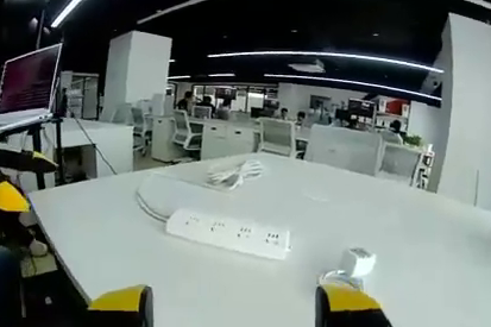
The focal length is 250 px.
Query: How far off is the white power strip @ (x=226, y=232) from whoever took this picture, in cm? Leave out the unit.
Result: 39.3
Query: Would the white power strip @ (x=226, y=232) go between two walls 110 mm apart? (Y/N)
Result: Y.
